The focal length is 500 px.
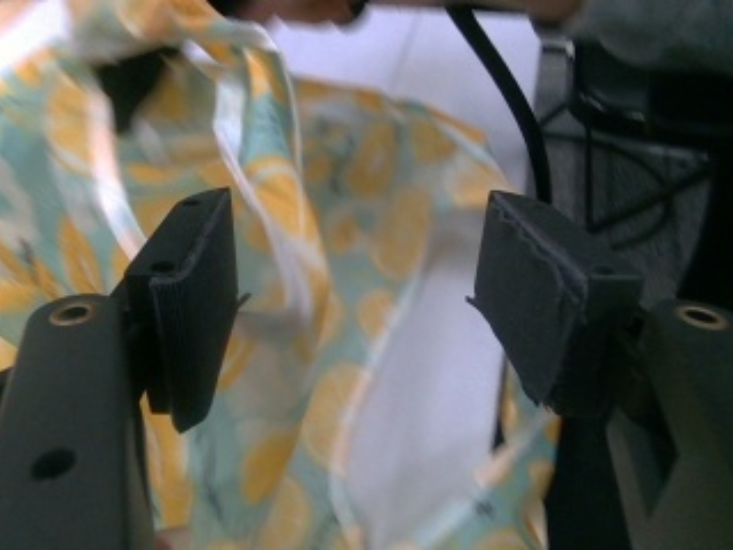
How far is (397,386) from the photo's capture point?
260mm

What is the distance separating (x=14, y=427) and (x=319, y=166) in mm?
286

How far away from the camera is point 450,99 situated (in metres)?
0.388

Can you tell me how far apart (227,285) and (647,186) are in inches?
48.84

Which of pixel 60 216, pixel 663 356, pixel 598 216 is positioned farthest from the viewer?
pixel 598 216

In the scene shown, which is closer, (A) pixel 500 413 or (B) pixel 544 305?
(B) pixel 544 305

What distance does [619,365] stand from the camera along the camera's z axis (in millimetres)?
83

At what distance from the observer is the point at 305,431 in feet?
0.803

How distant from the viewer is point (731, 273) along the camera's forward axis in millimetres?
467

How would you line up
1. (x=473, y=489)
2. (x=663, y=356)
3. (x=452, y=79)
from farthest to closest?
(x=452, y=79) > (x=473, y=489) > (x=663, y=356)

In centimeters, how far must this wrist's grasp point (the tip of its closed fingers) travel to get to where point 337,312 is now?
17.4

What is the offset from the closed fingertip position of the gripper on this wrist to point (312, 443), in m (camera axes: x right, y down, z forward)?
(-0.022, 0.087, 0.134)

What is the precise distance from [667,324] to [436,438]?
0.183 metres

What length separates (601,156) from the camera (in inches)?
47.46

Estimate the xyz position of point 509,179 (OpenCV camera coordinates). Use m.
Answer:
(0.094, -0.063, 0.340)

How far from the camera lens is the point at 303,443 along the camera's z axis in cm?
24.1

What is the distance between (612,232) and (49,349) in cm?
117.3

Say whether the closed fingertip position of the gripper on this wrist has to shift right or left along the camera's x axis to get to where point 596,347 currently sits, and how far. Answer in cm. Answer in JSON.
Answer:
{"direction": "right", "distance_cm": 4.3}

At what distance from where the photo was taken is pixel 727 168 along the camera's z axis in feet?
1.221

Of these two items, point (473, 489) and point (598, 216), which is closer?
point (473, 489)

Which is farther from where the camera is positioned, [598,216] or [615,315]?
[598,216]

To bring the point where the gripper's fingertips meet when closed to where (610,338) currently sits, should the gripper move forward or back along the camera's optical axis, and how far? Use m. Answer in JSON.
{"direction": "back", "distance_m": 0.022}

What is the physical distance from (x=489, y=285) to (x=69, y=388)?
8.8 centimetres

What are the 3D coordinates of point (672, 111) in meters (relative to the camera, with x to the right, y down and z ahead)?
(0.198, -0.107, 0.338)

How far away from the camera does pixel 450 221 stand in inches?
12.07

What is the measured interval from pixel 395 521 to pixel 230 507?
74 mm

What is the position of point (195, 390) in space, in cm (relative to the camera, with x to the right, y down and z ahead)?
(-3.0, 2.0, 8.5)
